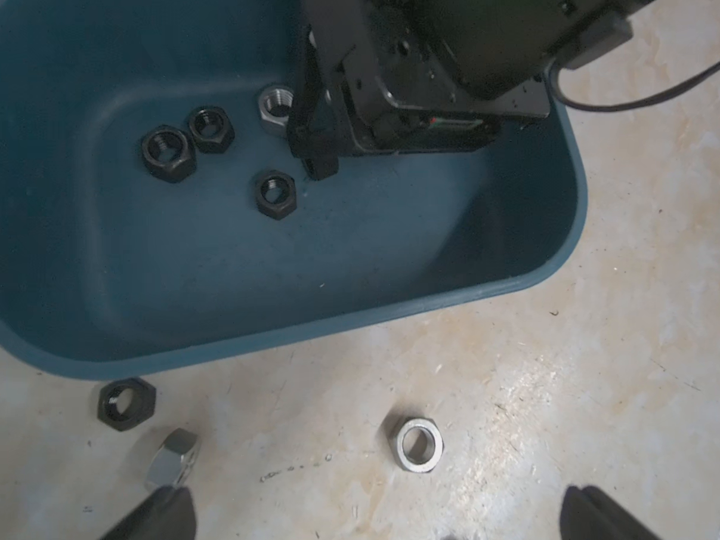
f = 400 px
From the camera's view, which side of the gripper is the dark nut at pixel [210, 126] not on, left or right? right
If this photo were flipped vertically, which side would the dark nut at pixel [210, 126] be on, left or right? left
